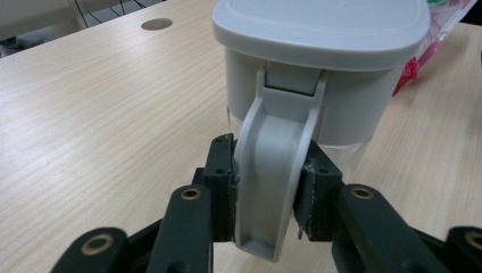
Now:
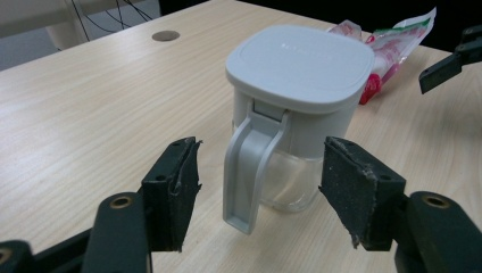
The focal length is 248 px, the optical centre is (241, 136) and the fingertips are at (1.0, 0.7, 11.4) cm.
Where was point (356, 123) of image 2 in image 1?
[386, 119]
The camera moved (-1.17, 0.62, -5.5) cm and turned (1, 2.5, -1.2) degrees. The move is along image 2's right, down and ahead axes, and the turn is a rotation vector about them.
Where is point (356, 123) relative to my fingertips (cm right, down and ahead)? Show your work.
In image 1: (386, 119)
Lens distortion: small
Corrected for the turn = (386, 119) rotated by (-1, -2.5, 1.2) degrees = (372, 127)
Shift in x = 372 - 356 = 16 px
Pixels from centre = 372 - 241 = 131 px
Depth = (focal length * move right - pixels from centre * move ahead) / shift = (248 * (-1.17) - 131 * (-5.5)) / 16 = (-290.16 - (-720.5)) / 16 = 430.34 / 16 = 26.9 cm
Right of the camera = (x - centre x) * depth / focal length = (356 - 241) * 26.9 / 248 = 12.5 cm
Down from the camera = (y - centre y) * depth / focal length = (123 - 136) * 26.9 / 248 = -1.4 cm
From the fingertips = (right, down, depth) - fingertips = (12.5, -1.4, 26.9) - (1.0, 0.7, 11.4) = (11.5, -2.1, 15.5) cm
If I closed now, would that point be between the fingertips? no
